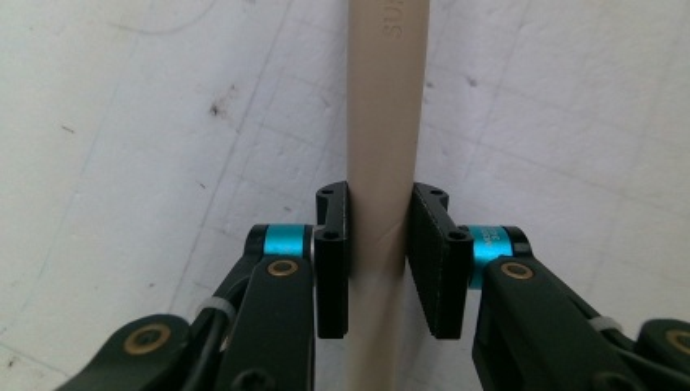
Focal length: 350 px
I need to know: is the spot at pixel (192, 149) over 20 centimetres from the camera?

nope

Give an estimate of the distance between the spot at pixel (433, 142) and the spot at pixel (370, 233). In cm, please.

~4.6 centimetres

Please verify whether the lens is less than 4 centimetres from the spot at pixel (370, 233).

nope

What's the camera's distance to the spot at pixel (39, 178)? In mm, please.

~129 millimetres

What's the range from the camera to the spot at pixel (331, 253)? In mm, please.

~72 millimetres

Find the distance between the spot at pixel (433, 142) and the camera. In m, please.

~0.118 metres

